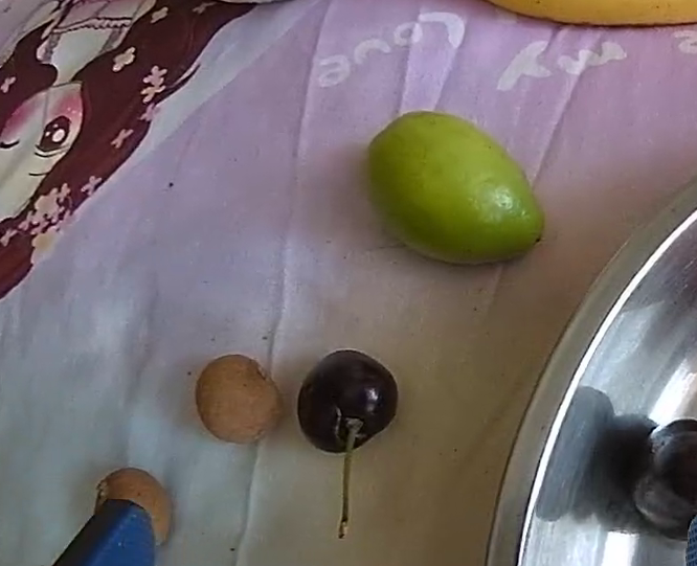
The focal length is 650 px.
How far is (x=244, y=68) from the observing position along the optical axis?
0.828 feet

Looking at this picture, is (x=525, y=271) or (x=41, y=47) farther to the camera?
(x=41, y=47)

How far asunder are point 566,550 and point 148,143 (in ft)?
0.72

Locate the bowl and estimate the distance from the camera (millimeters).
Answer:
[514, 520], 122 millimeters

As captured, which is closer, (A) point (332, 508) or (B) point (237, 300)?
(A) point (332, 508)

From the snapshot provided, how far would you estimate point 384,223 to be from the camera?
0.20 meters

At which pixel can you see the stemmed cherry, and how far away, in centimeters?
(346, 400), 16.5 centimeters

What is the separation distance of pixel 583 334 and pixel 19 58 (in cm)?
34.4

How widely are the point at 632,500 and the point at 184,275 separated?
0.526 feet

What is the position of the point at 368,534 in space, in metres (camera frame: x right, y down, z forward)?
(0.005, 0.067, 0.162)

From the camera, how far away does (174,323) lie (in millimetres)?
214

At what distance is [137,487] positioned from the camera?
0.18 meters

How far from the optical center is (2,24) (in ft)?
1.17

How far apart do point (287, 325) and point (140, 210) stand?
0.287 ft

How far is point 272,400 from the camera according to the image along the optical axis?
179 mm

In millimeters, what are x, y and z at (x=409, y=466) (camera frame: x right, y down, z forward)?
(16, 49, 166)

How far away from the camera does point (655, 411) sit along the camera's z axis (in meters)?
0.14

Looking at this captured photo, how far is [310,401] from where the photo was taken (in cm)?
17.0

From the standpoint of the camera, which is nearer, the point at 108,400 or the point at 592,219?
the point at 592,219
